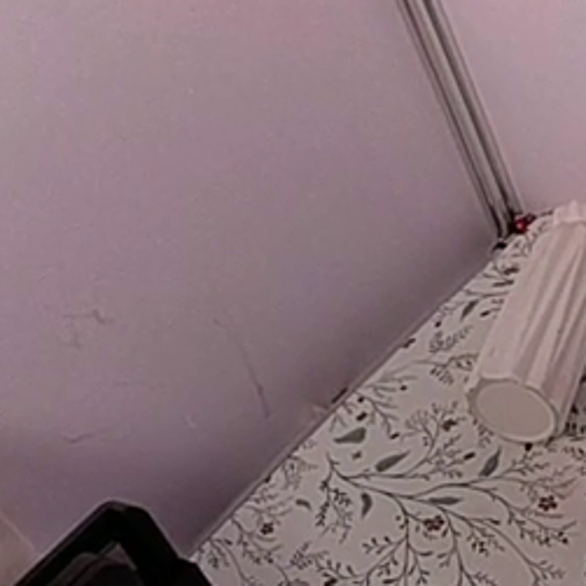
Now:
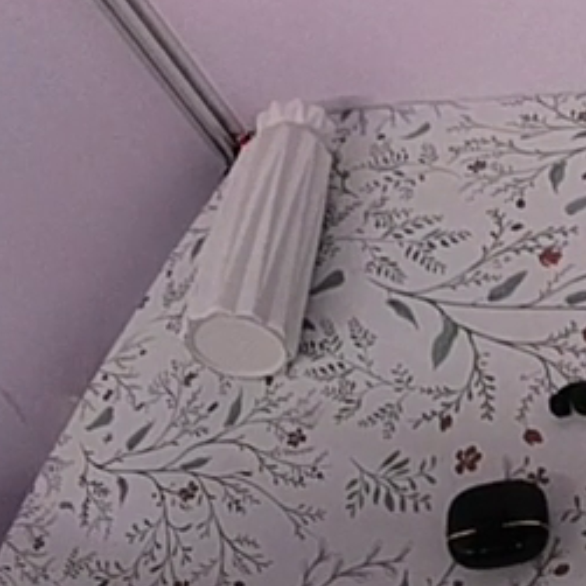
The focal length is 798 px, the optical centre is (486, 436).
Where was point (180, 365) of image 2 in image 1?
[441, 410]
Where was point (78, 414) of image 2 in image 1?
[327, 425]
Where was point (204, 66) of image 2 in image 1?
[503, 145]
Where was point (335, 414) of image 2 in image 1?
out of view
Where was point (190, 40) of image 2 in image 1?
[497, 119]
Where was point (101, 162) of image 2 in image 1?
[394, 205]
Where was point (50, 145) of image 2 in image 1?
[354, 178]
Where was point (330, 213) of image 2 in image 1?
out of view
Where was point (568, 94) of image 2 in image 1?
out of view
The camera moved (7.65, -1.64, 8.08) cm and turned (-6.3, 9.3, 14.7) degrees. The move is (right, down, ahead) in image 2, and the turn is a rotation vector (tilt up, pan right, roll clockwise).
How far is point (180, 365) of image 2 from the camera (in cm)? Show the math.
Same point in image 1: (441, 410)
Lens distortion: too large to triangulate
Depth by eye ≈ 59.9 cm
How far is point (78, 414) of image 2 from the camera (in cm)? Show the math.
Same point in image 1: (327, 425)
Lens distortion: too large to triangulate
Depth by eye ≈ 62.6 cm
